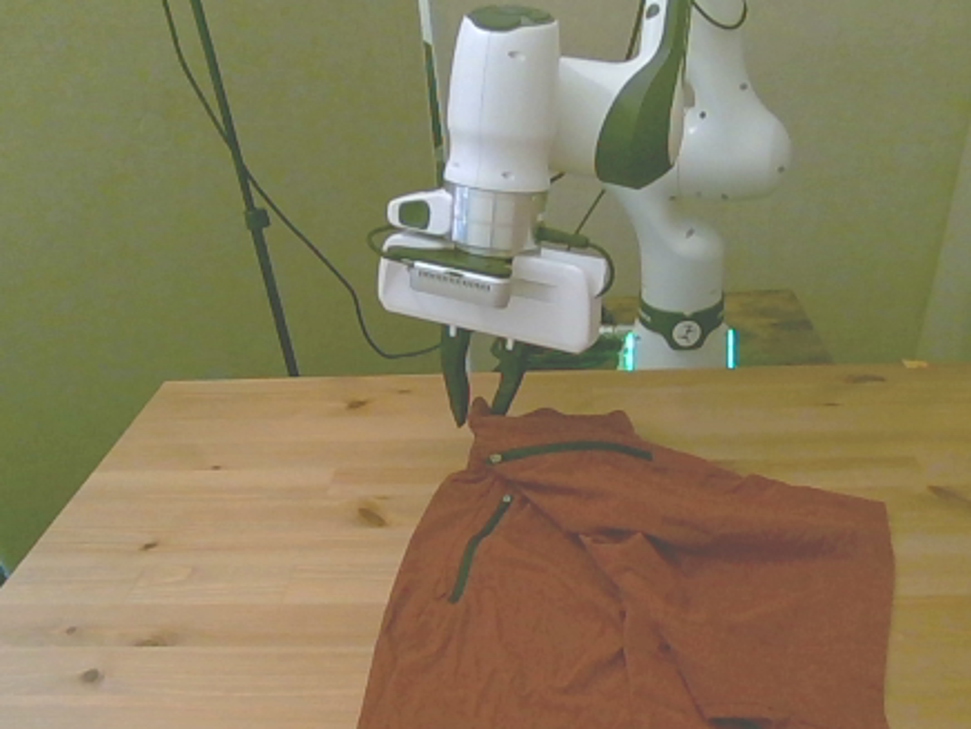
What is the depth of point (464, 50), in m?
0.650
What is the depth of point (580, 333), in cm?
72.3
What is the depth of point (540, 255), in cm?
71.6
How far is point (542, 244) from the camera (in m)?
0.720
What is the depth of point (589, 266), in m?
0.713
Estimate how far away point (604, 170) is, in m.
0.734
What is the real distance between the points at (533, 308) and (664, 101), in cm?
19.8
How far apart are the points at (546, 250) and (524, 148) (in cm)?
8.6
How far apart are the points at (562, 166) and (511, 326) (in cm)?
14.6
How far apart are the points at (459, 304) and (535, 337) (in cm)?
7.3
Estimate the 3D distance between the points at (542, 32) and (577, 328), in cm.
22.6
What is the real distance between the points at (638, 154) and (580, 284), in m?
0.117
